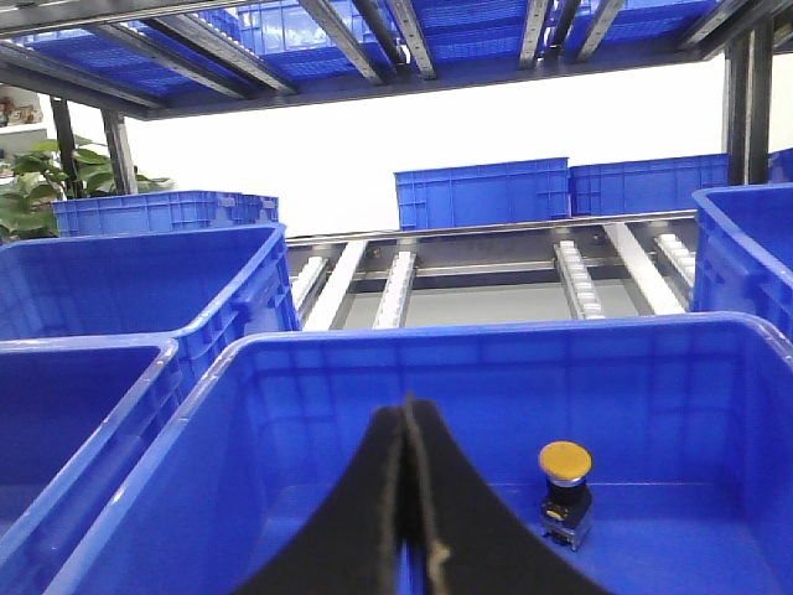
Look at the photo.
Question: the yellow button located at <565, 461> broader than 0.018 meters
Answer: yes

